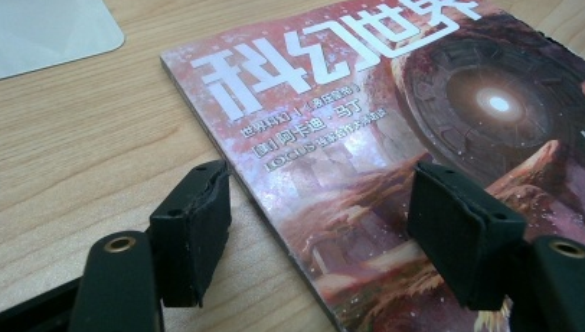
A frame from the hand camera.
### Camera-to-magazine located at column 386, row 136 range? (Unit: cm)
12.8

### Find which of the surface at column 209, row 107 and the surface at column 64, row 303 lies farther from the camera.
surface at column 209, row 107

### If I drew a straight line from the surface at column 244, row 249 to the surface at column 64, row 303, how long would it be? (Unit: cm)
5.1

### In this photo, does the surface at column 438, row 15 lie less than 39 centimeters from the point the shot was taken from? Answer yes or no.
yes

